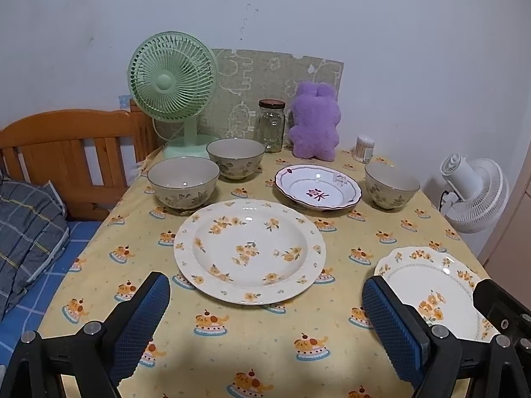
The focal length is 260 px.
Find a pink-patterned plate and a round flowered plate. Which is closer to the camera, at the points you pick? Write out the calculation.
Pink-patterned plate: at (314, 186), depth ≈ 54.7 cm
Round flowered plate: at (242, 252), depth ≈ 36.4 cm
Depths: 36.4 < 54.7
Closer: round flowered plate
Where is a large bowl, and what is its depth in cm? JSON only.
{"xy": [189, 192], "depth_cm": 37.9}
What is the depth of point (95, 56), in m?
0.587
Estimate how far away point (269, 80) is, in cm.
68.0
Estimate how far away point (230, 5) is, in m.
0.552
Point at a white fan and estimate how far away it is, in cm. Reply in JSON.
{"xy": [479, 182], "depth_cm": 63.8}
